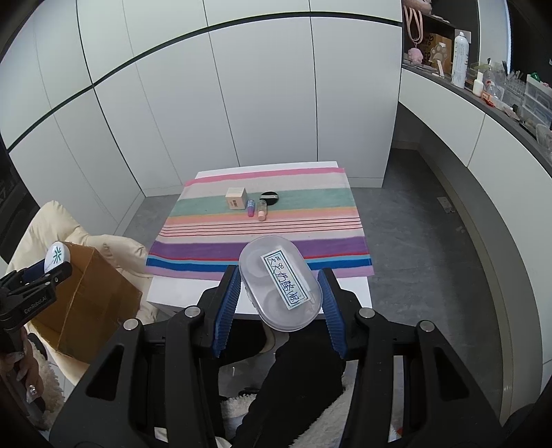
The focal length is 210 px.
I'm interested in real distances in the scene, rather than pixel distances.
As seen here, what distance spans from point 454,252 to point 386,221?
472 mm

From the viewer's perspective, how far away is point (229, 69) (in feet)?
2.677

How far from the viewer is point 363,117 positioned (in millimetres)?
943

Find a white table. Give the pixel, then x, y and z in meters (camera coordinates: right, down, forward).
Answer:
[193, 293], at (-0.196, 0.177, 0.456)

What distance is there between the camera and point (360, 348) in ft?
0.210

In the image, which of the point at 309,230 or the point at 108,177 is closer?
the point at 309,230

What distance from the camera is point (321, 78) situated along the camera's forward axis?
824 mm

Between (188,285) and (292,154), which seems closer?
(188,285)

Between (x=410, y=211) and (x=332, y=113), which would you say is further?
(x=410, y=211)

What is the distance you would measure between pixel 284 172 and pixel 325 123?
1.603 ft

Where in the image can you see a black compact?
(270,198)

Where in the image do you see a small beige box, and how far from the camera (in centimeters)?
(236,199), 59.1 centimeters

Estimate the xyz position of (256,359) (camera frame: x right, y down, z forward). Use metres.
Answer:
(-0.079, 0.566, 0.715)

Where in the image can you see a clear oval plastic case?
(281, 288)

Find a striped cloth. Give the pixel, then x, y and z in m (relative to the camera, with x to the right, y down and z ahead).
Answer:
(230, 248), at (-0.118, 0.075, 0.536)

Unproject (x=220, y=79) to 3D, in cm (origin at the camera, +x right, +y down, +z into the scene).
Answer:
(-27.4, -68.6, 85.6)

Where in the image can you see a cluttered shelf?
[483, 86]

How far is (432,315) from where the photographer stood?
696mm

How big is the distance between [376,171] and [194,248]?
111.9cm

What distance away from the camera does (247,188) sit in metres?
0.690

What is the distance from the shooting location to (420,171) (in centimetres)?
135.6

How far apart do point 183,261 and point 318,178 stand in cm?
48.9

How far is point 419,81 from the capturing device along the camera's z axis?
581 millimetres
